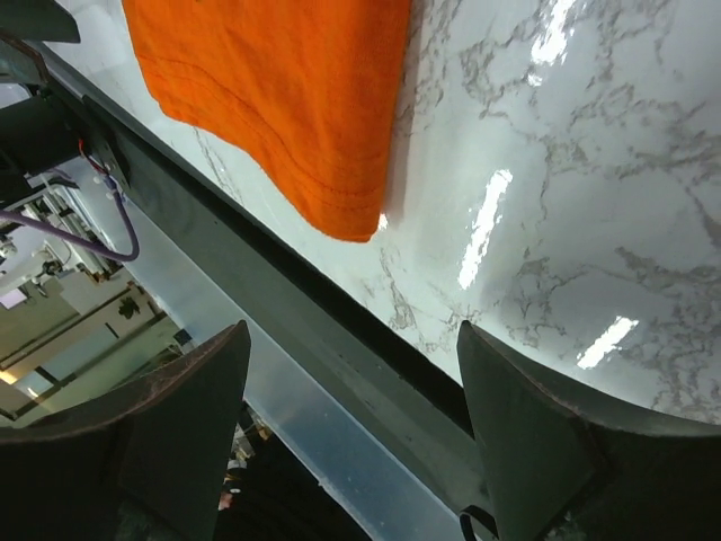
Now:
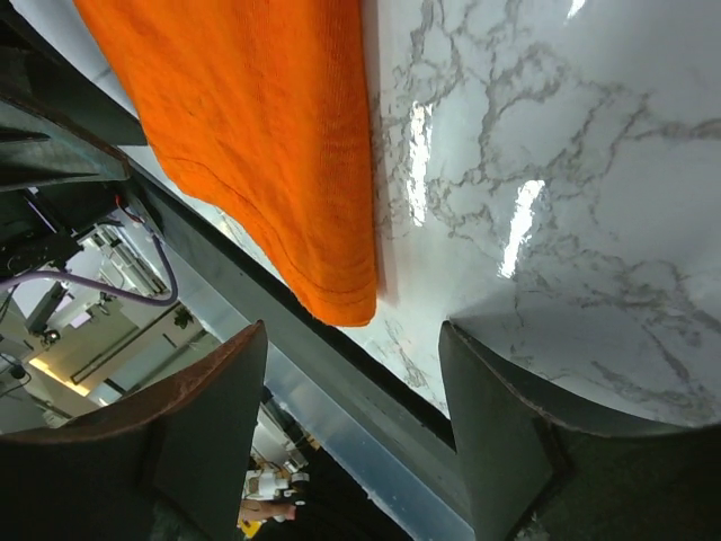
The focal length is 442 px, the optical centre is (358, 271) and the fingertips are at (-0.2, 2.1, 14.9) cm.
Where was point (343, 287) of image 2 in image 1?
[352, 186]
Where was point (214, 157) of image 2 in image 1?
[217, 54]
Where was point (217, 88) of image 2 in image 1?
out of view
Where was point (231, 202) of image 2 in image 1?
[228, 111]
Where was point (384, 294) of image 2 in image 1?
[388, 210]
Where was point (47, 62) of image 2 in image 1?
out of view
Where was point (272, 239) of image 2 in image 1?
[272, 146]
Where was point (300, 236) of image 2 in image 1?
[311, 128]
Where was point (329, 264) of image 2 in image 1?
[343, 155]
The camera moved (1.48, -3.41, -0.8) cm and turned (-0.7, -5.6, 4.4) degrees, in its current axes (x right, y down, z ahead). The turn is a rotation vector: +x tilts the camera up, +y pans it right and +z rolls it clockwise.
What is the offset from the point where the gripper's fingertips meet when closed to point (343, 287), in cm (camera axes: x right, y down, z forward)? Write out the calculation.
Same point in image 1: (352, 186)
Lens distortion: small
With the camera's turn undone = (352, 186) rotated by (0.7, 5.6, -4.4) degrees = (389, 179)
Shift in y = 179 - 287 = -108 px
Pixels from centre = 179 - 271 = -92 px
Depth = (focal length * move down - pixels from centre * move ahead) / shift = (442 * (-3.41) - (-92) * (-0.8)) / (-108) = (-1507.22 - 73.6) / (-108) = -1580.82 / (-108) = 14.6 cm
Right of the camera = (x - centre x) * depth / focal length = (343 - 358) * 14.6 / 442 = -0.5 cm
Down from the camera = (y - centre y) * depth / focal length = (287 - 271) * 14.6 / 442 = 0.5 cm
Offset = (right, down, depth) - fingertips = (-0.5, 0.5, 14.6) - (-0.2, 2.1, 14.9) = (-0.3, -1.6, -0.3) cm
If I closed now, would that point be between the fingertips? maybe
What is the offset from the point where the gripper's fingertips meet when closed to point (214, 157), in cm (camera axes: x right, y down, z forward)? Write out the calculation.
Same point in image 1: (217, 54)
Lens distortion: small
With the camera's turn undone = (217, 54) rotated by (0.7, 5.6, -4.4) degrees = (247, 63)
Shift in y = 63 - 157 = -94 px
Pixels from centre = 63 - 271 = -208 px
Depth = (focal length * move down - pixels from centre * move ahead) / shift = (442 * (-3.41) - (-208) * (-0.8)) / (-94) = (-1507.22 - 166.4) / (-94) = -1673.62 / (-94) = 17.8 cm
Right of the camera = (x - centre x) * depth / focal length = (214 - 358) * 17.8 / 442 = -5.8 cm
Down from the camera = (y - centre y) * depth / focal length = (157 - 271) * 17.8 / 442 = -4.6 cm
Offset = (right, down, depth) - fingertips = (-5.8, -4.6, 17.8) - (-0.2, 2.1, 14.9) = (-5.6, -6.7, 2.9) cm
If I closed now, would that point be between the fingertips? no
